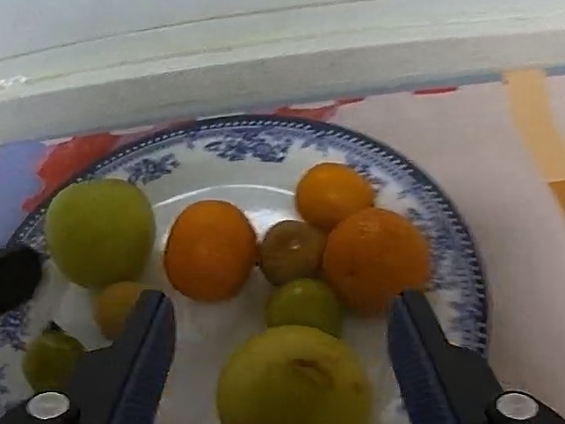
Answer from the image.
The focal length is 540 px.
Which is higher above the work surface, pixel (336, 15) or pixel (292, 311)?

pixel (336, 15)

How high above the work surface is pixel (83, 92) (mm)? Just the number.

31

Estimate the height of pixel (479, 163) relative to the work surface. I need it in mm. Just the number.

0

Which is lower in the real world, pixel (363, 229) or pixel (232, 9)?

pixel (363, 229)

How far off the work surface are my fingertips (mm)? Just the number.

76

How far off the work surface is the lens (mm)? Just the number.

191

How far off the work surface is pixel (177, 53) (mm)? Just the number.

39

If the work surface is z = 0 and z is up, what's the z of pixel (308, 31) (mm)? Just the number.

42

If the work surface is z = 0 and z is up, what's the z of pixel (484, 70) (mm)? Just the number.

15

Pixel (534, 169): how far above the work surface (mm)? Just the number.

0

